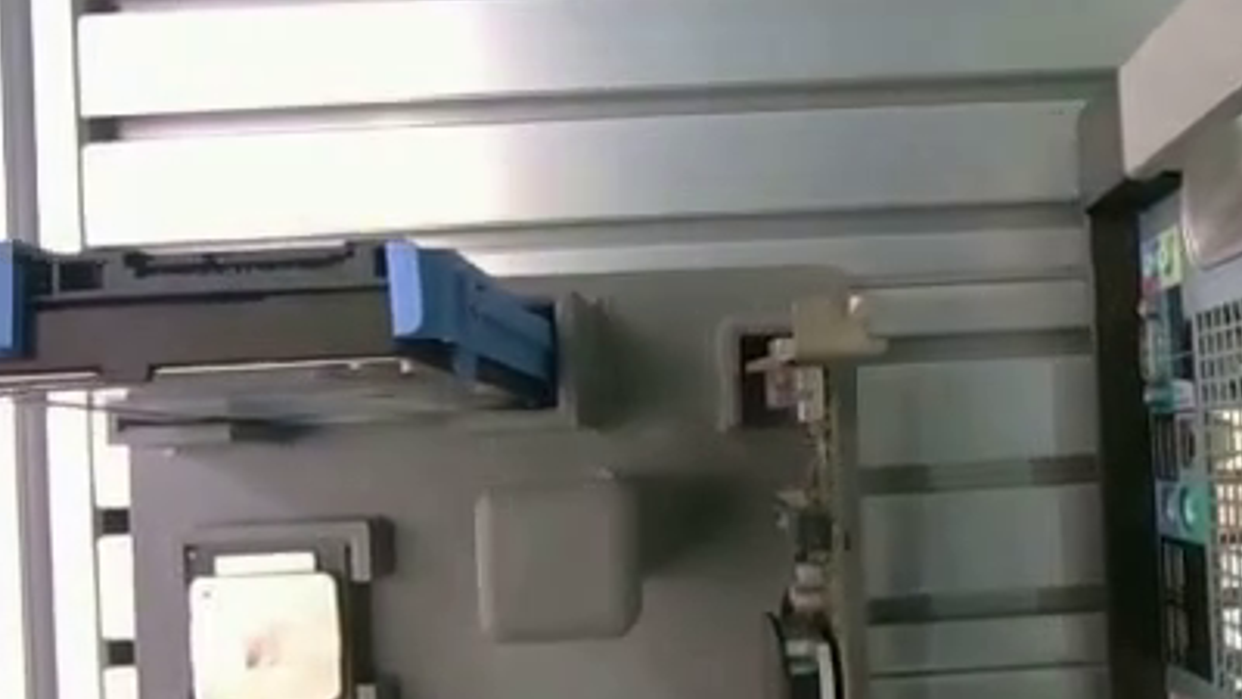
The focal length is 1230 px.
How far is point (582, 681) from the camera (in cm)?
36.2
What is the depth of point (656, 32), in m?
0.378
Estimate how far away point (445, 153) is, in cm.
37.5
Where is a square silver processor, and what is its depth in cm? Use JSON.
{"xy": [265, 632], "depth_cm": 34.7}
